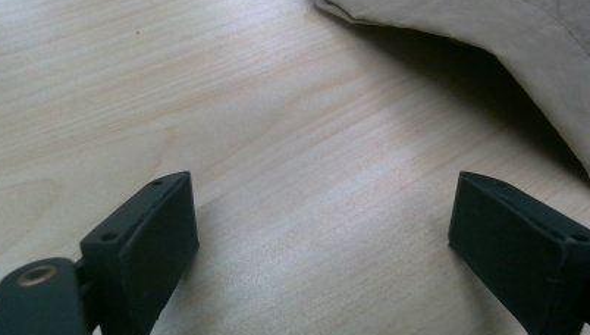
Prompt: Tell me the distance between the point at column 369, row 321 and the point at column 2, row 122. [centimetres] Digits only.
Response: 16.2

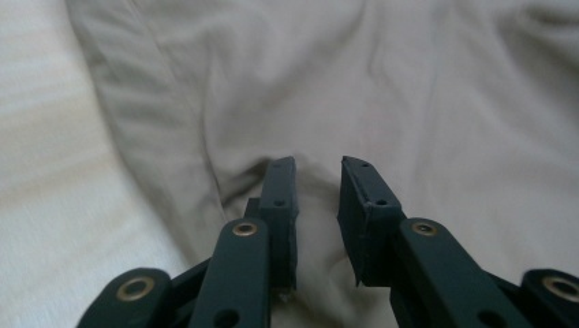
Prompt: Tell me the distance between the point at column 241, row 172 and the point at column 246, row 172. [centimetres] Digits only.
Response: 0.2

